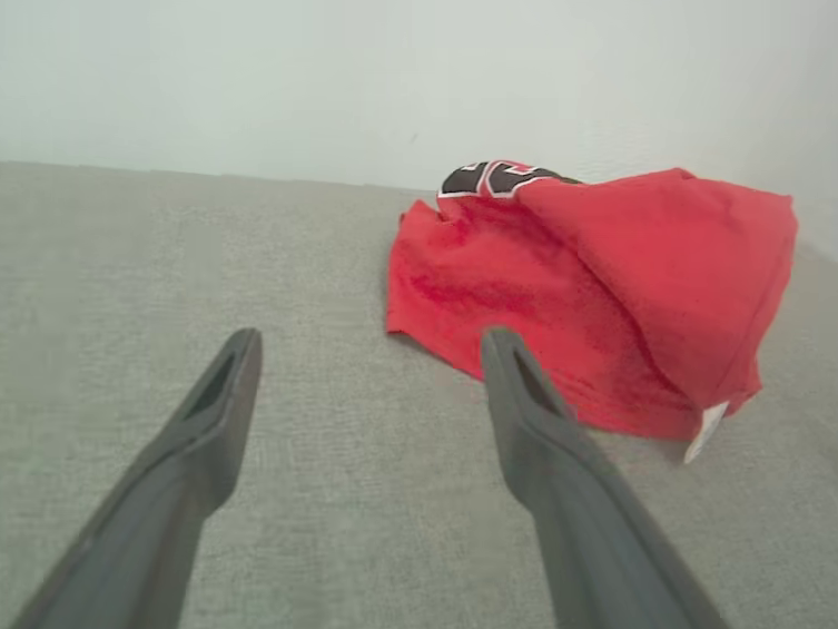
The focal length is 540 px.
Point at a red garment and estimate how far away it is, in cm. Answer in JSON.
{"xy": [628, 268], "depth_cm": 24.7}
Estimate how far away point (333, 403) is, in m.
0.246
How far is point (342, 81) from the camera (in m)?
0.577
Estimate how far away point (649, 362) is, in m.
0.253
